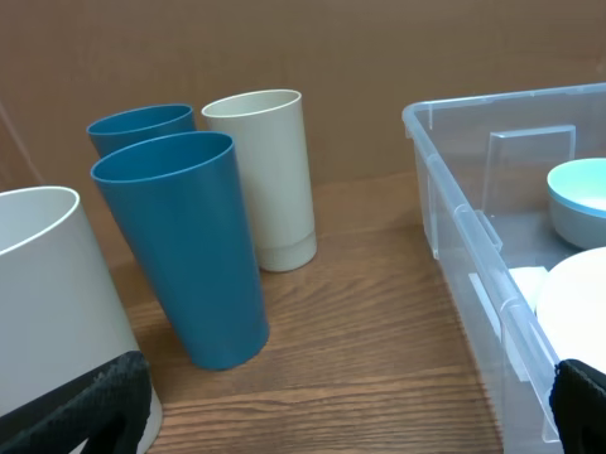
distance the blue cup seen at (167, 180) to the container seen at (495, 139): 33.3 cm
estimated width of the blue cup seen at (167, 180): 7.4 cm
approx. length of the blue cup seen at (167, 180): 18.0 cm
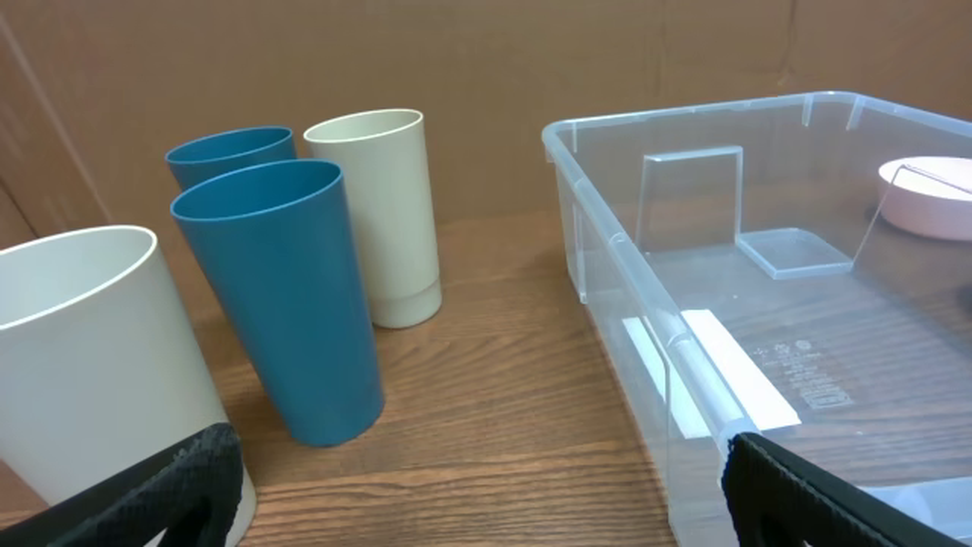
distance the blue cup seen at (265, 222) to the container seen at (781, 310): 37.2 cm
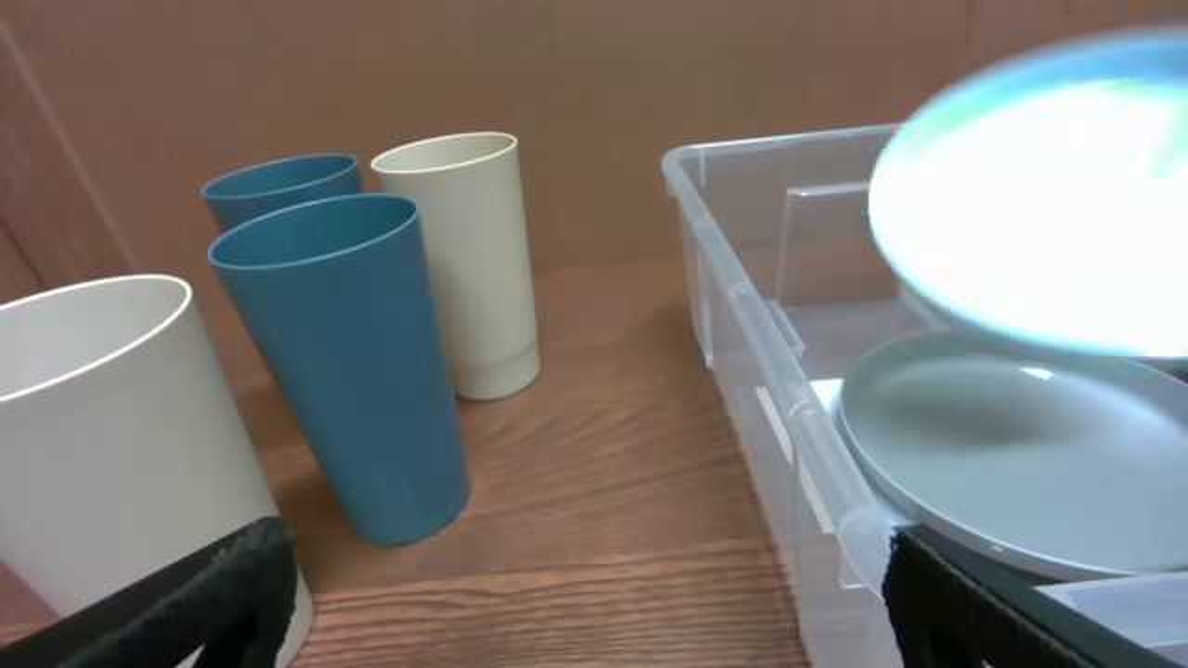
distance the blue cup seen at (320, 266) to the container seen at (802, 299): 36.3 cm
